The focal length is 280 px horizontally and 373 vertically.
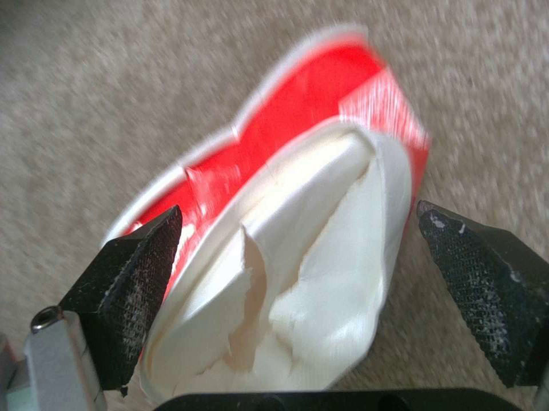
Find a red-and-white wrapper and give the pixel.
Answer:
[303,142]

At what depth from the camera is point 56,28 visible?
0.819 ft
